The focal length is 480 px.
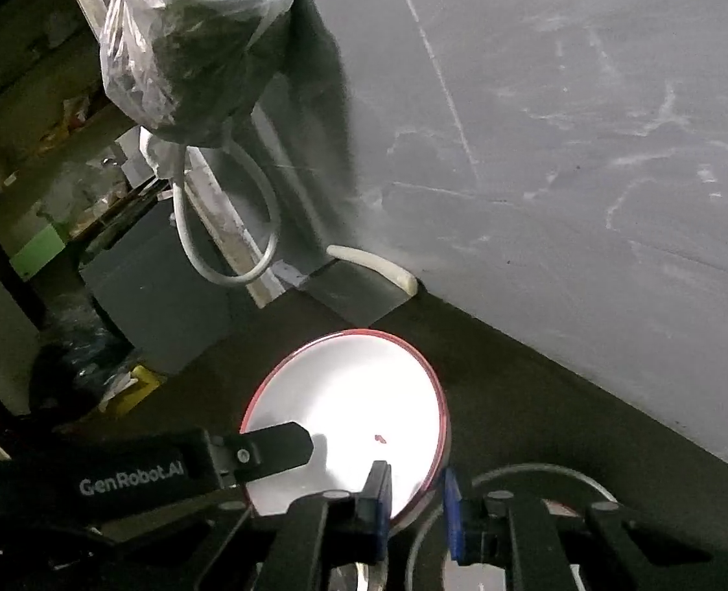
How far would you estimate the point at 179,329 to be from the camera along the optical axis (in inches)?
50.39

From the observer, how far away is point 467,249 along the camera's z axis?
0.419 metres

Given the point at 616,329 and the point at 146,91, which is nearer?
the point at 616,329

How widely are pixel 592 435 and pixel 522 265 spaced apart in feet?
0.459

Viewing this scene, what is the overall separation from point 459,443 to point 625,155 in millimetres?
250

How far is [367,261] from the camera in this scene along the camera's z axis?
65.1 cm

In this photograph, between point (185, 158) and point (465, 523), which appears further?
point (185, 158)

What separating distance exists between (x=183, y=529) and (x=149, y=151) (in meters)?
0.631

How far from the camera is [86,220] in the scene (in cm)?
185.2

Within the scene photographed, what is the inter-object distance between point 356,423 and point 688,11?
213 mm

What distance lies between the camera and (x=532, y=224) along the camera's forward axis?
318mm

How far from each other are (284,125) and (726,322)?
0.601 metres

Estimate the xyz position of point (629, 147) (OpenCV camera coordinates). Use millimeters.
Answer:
(128, -77, 204)

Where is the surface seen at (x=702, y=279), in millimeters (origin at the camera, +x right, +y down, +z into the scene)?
(172, -13, 204)

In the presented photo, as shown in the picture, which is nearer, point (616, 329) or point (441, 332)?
point (616, 329)

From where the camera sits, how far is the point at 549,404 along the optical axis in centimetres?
35.2

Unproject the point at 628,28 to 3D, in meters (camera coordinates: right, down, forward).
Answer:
(0.109, -0.121, 0.163)

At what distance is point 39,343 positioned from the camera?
1.772m

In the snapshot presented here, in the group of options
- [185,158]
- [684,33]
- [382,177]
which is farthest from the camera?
[185,158]

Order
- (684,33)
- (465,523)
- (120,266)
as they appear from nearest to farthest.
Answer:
(465,523) → (684,33) → (120,266)

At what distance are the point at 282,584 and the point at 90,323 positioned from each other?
199.1 centimetres

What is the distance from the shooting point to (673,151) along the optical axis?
18.2 centimetres

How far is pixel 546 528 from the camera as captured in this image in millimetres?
74
